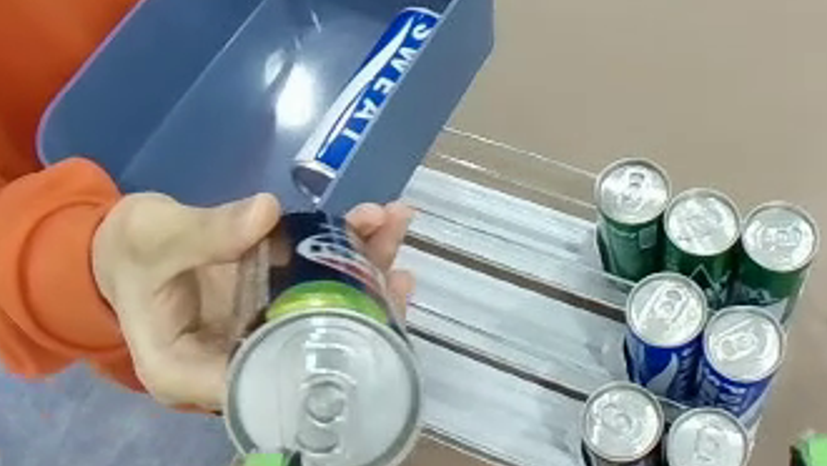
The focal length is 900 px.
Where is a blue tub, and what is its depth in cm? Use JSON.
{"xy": [199, 103], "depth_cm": 58.6}
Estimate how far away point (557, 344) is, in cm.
70.2
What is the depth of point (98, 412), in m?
1.639
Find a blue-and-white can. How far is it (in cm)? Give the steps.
Position in the image: (743, 341)
Endpoints: (702, 347), (776, 370)
Size in the image = sqrt((776 - 702)^2 + (370 - 347)^2) = 77 px
Real size ≈ 4.9 cm
Distance from the camera = focal length * real size / size in the image = 900 * 4.9 / 77 = 57.3 cm
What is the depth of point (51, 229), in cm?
40.3
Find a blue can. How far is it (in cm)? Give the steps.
Position in the image: (665, 311)
Endpoints: (628, 335), (700, 339)
Size in the image = sqrt((700 - 628)^2 + (339 - 335)^2) = 72 px
Real size ≈ 4.6 cm
Distance from the camera = focal length * real size / size in the image = 900 * 4.6 / 72 = 57.5 cm
